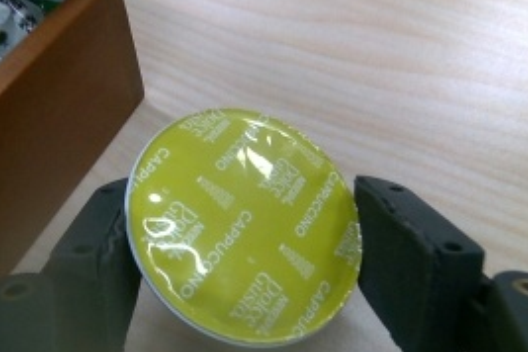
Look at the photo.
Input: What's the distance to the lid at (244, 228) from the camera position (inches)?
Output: Approx. 3.2 in.
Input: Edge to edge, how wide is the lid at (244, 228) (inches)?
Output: Approx. 1.9 in.
